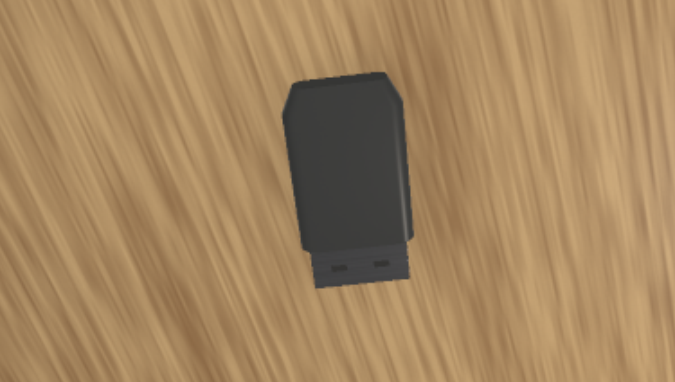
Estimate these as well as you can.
The plug at [350, 177] closer than the point at [198, 359]?
Yes.
Checking: how far is the point at [506, 381] from my camera right now (mm)?
219
If you measured straight from the plug at [350, 177] to the point at [657, 186] with a ruler, what would you get (mm)?
75
Quick one: depth of the point at [657, 186] (mm)?
197
From the camera, how far is the point at [382, 154] (mm)?
183
Estimate how far from the lens the point at [63, 346] is. Use mm.
212
Tell me how far into the scene the point at [175, 368] sits, measured from the camera. Use mm.
216
Tell me how far into the scene the point at [611, 231] sits, measured from the camera. Use mm.
202
